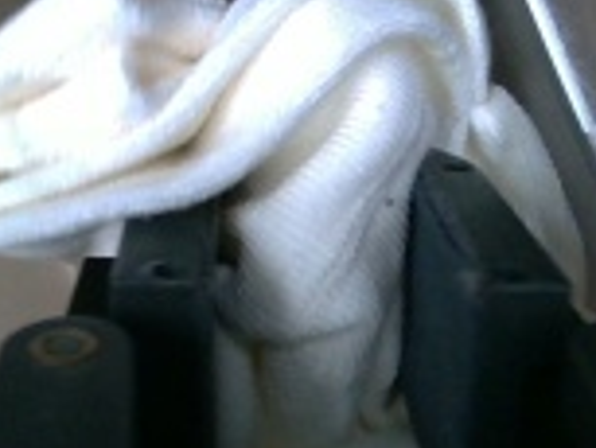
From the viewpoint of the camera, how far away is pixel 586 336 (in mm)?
73

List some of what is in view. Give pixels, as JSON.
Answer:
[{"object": "white sock", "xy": [231, 99]}]

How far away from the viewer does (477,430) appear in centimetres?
7.9

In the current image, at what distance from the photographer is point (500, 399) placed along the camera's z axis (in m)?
0.078

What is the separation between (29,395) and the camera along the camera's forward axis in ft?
0.206

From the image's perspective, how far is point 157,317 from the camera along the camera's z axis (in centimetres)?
7.5
